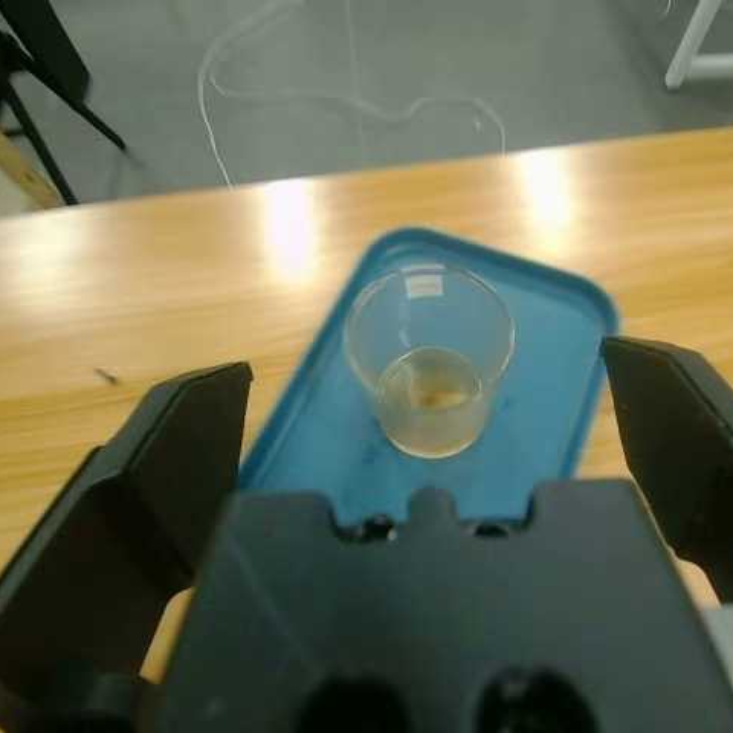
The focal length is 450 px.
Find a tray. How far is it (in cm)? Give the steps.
Position in the image: (321, 443)
Edges: (309, 350), (583, 441)
Size in pixels = sqrt((583 - 309)^2 + (441 - 350)^2) = 289 px
Real size ≈ 17.1 cm
Depth = focal length * real size / size in pixels = 450 * 17.1 / 289 = 26.6 cm
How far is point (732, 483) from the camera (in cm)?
7.4
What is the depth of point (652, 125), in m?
1.387
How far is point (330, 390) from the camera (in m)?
0.278
